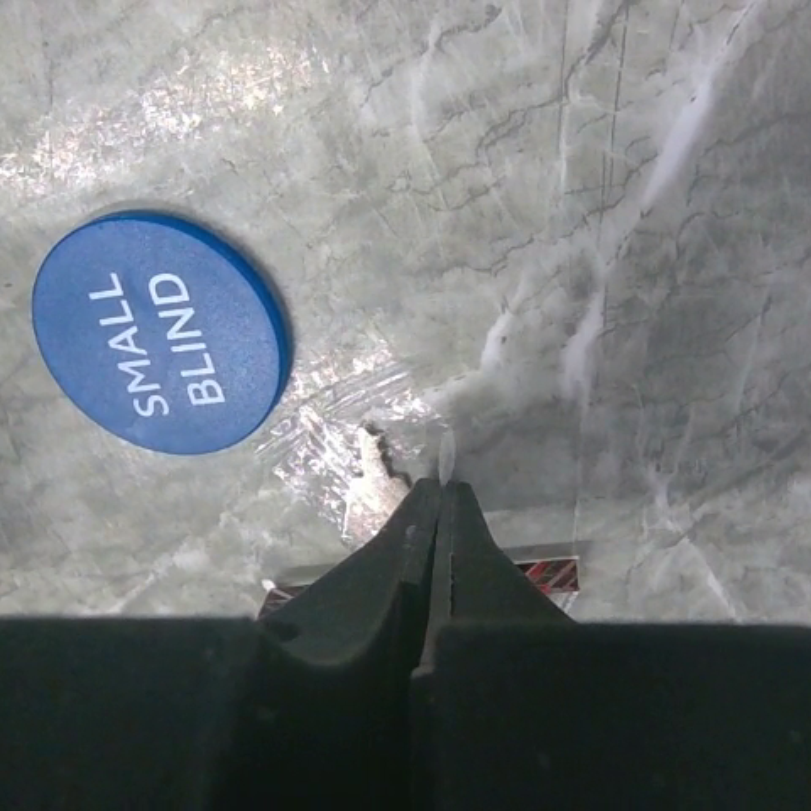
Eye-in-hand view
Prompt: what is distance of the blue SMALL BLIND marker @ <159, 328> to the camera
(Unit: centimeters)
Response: Approximately 13.6 centimeters.

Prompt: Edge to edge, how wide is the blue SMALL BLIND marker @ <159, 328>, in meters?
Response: It's about 0.048 meters across.

